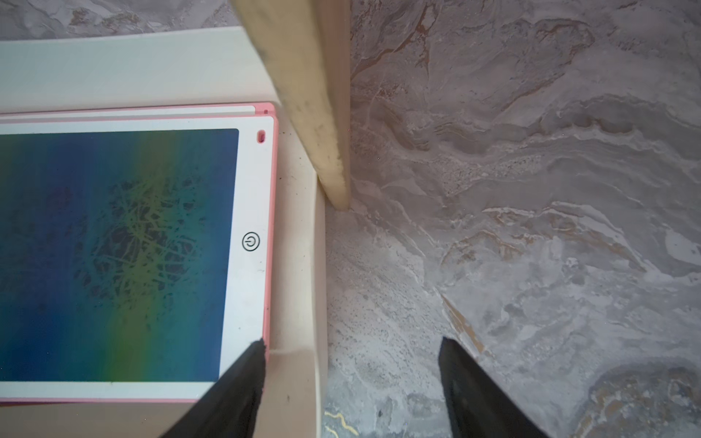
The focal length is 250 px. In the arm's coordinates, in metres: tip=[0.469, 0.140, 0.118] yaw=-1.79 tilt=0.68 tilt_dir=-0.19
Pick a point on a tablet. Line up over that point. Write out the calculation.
Tablet: at (137, 195)
Spot straight below the gripper: (354, 314)
Offset right in the image ≈ -0.162 m
Offset up in the image ≈ 0.081 m
Image right, in the arm's axes = (cos(yaw), sin(yaw)) = (cos(-1.79), sin(-1.79)) = (-0.217, -0.976)
Image up, in the arm's axes = (-sin(yaw), cos(yaw)) = (0.976, -0.217)
Move = offset right · image right + offset up · image up = -0.162 · (-0.217, -0.976) + 0.081 · (0.976, -0.217) = (0.114, 0.141) m
Target = tip + move = (0.469, 0.140) + (0.114, 0.141) = (0.583, 0.281) m
Distance to move = √(0.114² + 0.141²) = 0.181 m
Lined up before the move (within 0.02 m)? 0.181 ≥ 0.02, so no
